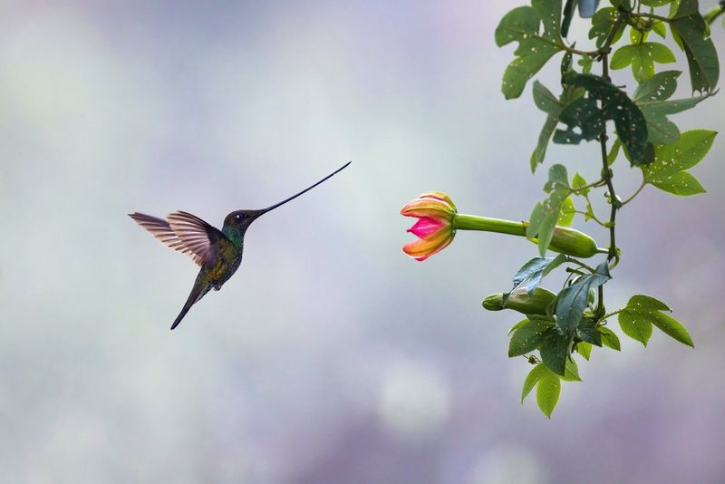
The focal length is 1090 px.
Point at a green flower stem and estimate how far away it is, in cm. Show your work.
Pixel: (519, 228)
Opposite edges: (454, 217), (606, 250)
Size in the image = sqrt((606 - 454)^2 + (250 - 217)^2) = 156 px
Real size: about 11.4 cm
Depth = focal length * real size / size in the image = 1090 * 11.4 / 156 = 79.7 cm
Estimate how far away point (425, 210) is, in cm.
87.8
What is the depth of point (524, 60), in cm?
72.2
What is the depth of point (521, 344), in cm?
80.8
